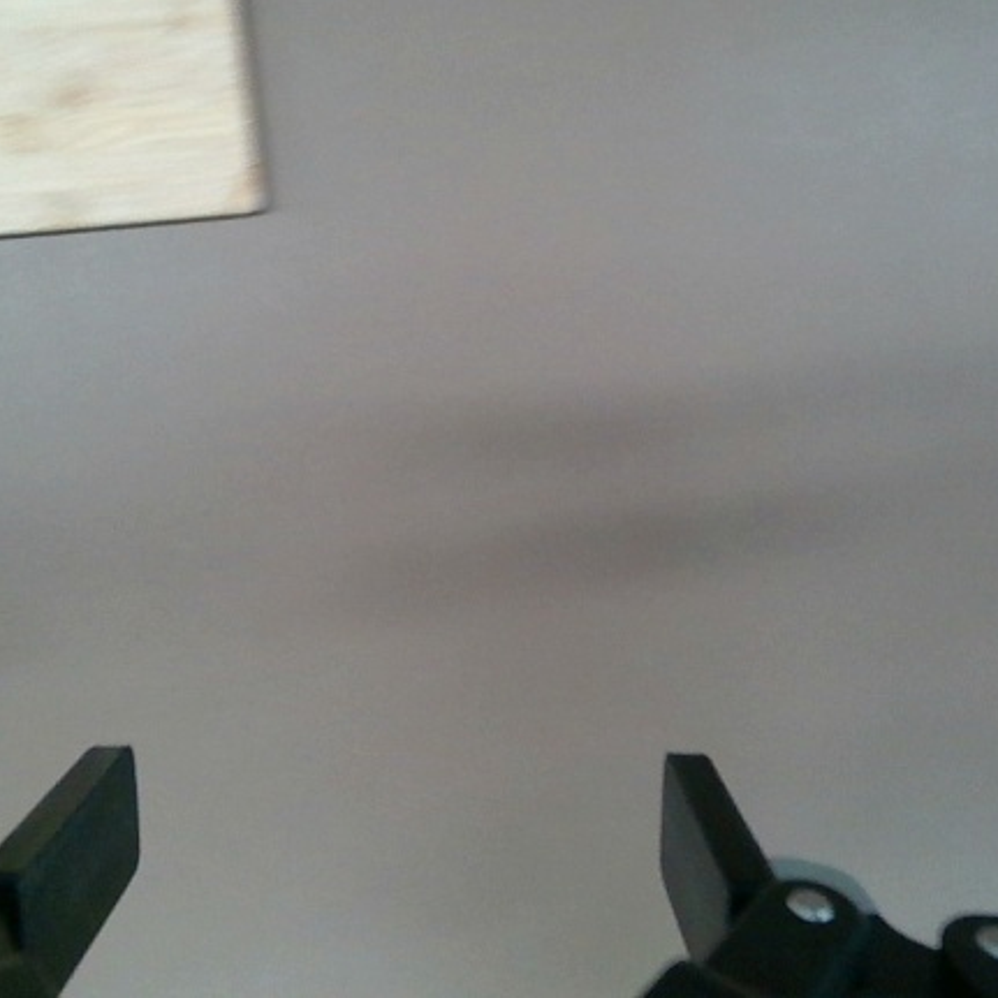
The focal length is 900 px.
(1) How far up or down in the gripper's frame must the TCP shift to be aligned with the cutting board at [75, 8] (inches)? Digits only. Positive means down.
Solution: -9.5
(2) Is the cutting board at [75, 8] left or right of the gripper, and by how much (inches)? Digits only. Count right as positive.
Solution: -7.0
